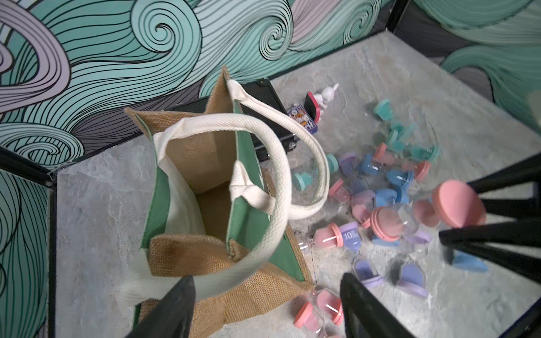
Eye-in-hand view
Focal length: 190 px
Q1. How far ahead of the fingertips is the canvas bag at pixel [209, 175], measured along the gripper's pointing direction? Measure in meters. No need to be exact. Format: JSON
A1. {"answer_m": 0.25}

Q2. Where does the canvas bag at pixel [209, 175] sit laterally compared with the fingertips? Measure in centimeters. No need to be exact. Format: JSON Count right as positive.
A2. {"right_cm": -11}

